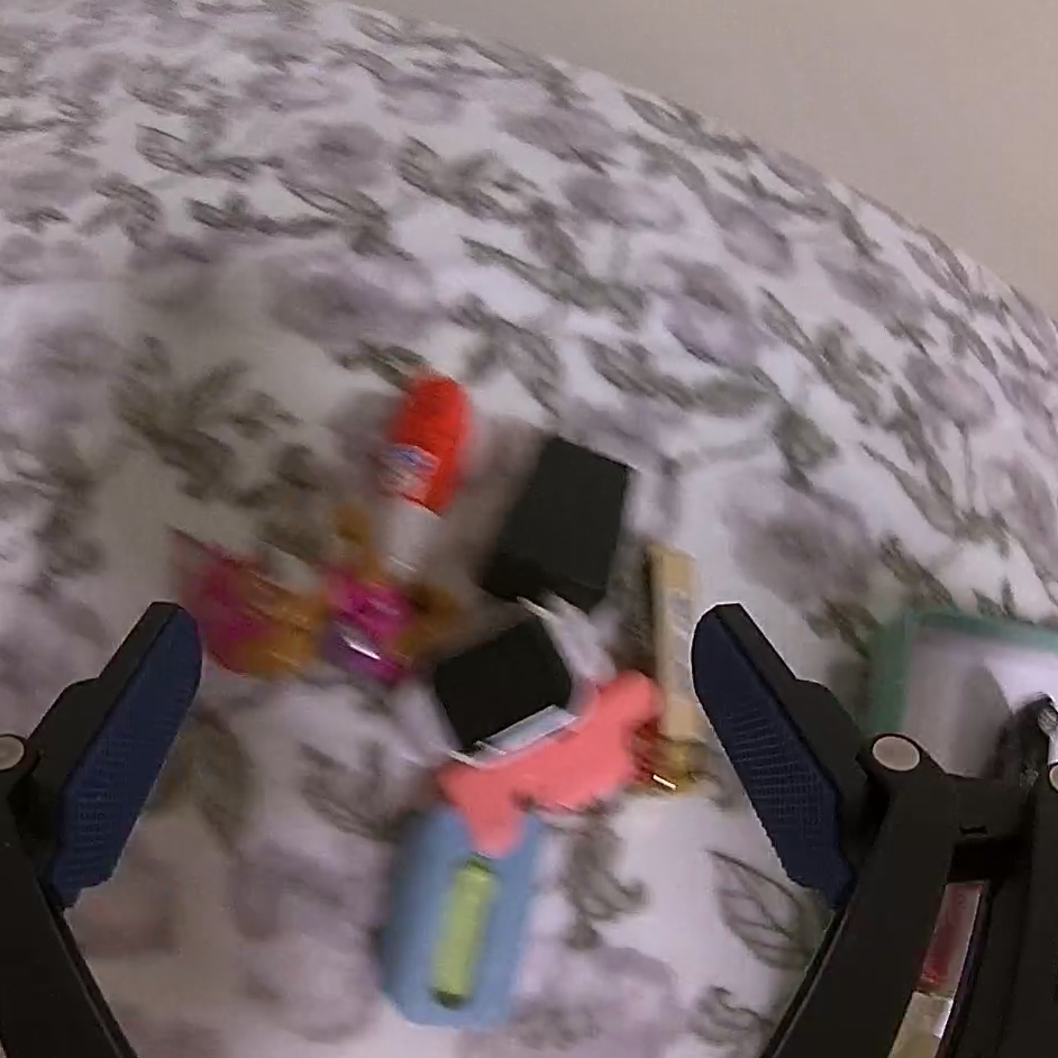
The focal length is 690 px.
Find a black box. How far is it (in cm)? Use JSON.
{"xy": [559, 534], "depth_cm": 21.0}
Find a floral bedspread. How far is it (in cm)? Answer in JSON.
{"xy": [110, 270], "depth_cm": 29.0}
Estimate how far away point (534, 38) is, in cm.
44.7
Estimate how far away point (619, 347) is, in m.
0.288
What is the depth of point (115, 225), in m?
0.308
